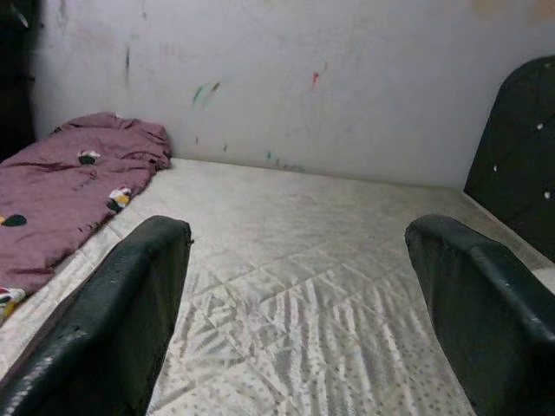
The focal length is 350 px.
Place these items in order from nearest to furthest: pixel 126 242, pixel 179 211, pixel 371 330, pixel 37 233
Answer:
pixel 126 242, pixel 371 330, pixel 37 233, pixel 179 211

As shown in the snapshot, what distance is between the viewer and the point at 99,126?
4.400 ft

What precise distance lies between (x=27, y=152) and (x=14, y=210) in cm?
37.2

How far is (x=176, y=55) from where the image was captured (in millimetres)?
1326

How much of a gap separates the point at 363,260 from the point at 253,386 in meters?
0.47

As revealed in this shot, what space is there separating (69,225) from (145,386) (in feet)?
3.04

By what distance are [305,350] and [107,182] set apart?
81.7cm

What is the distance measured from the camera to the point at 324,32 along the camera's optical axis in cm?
128.7

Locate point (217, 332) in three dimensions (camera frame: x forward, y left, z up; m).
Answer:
(0.636, 0.110, -0.231)

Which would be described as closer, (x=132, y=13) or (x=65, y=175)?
(x=65, y=175)

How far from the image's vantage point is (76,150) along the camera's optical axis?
1.21 meters

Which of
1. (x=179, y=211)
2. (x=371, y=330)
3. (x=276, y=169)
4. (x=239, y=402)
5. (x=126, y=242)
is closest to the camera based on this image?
(x=126, y=242)

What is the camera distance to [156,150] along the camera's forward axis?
4.291 ft

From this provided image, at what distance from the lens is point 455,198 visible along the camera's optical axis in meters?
1.39

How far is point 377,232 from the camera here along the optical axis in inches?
41.49

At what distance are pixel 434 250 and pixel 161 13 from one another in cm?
145.0

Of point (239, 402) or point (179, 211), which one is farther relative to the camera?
point (179, 211)

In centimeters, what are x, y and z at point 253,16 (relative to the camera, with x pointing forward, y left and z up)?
(126.9, 8.9, 68.2)

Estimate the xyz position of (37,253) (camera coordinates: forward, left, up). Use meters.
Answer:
(0.747, 0.511, -0.104)

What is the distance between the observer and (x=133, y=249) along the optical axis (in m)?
0.07

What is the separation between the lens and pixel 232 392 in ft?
1.75

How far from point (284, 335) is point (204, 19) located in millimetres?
1145

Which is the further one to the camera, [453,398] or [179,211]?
[179,211]
